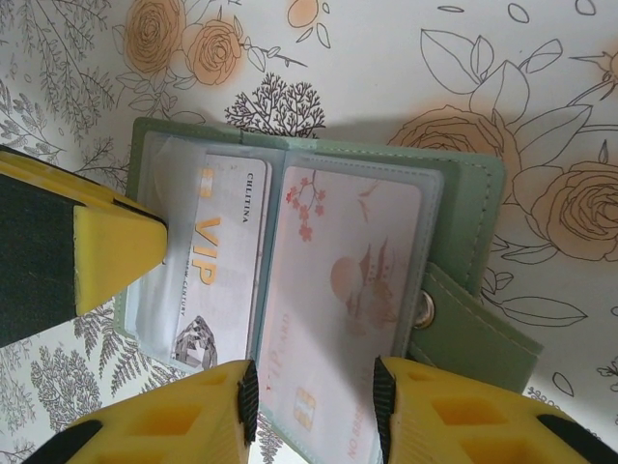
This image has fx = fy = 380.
What's the camera depth reading for the spot at 317,100?
Answer:
Measured from the camera, the spot at 317,100 is 13.5 centimetres away.
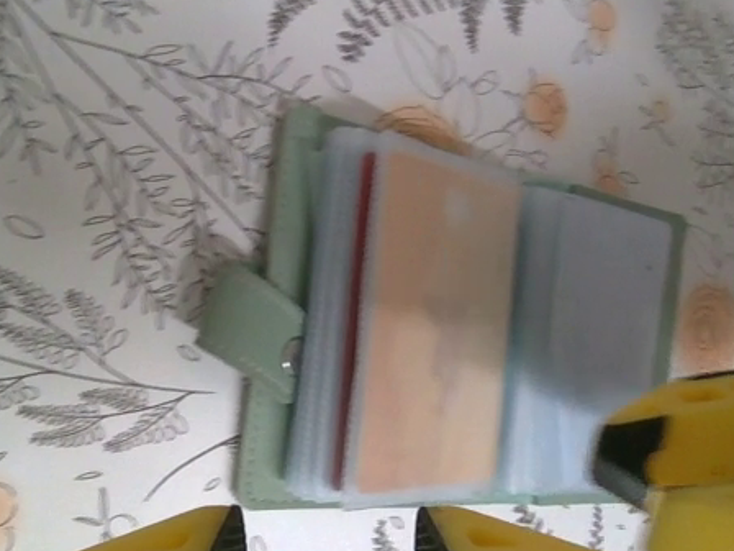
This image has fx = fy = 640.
What's the camera depth reading for the spot at 607,305?
Answer:
Measured from the camera, the spot at 607,305 is 23.0 centimetres away.
